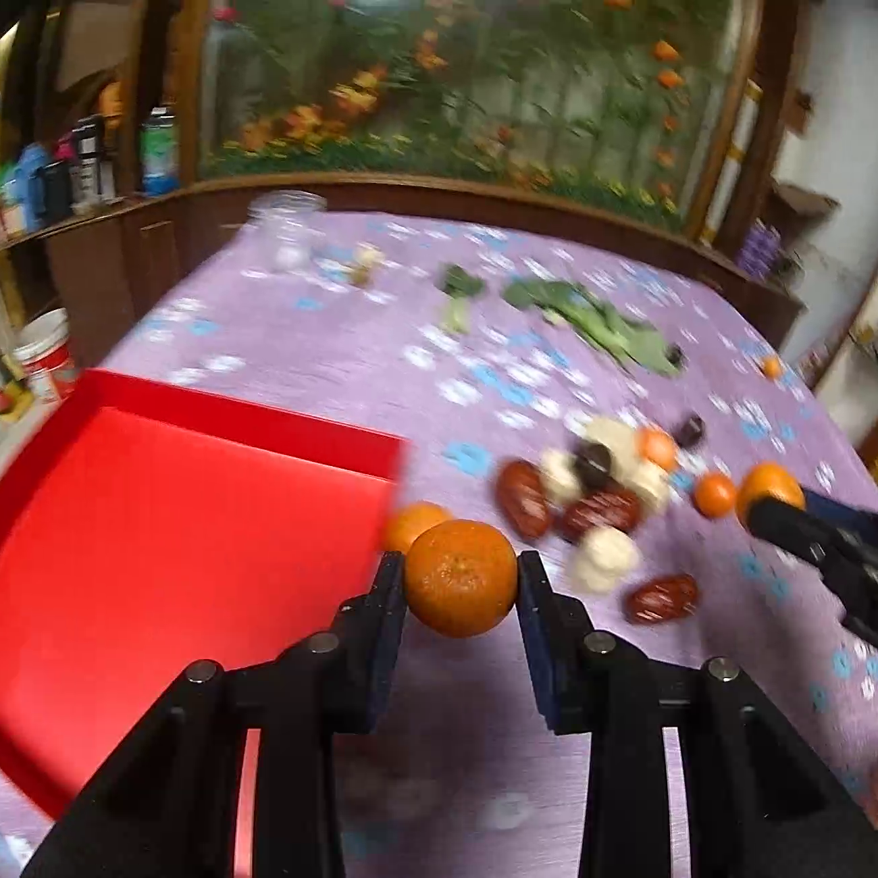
What is the distance between the mandarin near (460, 578) and the purple flowered cloth near (342, 378), measured point to point? Answer: Just about 22.2 centimeters.
For the mandarin, is its width over 6 centimeters? Reply YES or NO. Answer: NO
Estimate the distance from the camera to the purple flowered cloth. Answer: That's 29.1 centimeters.
I'd like the distance from the camera to the mandarin. Answer: Somewhere near 10.7 centimeters.
What distance separates the red tray from the camera? Answer: Its depth is about 16.7 centimeters.
